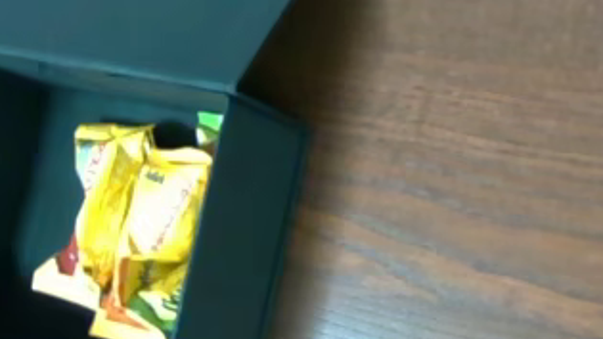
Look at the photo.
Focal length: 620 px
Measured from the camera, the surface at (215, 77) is 30 cm away.
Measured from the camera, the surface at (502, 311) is 30 cm away.
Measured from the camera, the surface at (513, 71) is 32 cm away.
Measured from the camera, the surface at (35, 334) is 42 cm away.
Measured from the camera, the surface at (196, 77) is 30 cm away.
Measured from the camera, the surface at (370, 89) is 35 cm away.
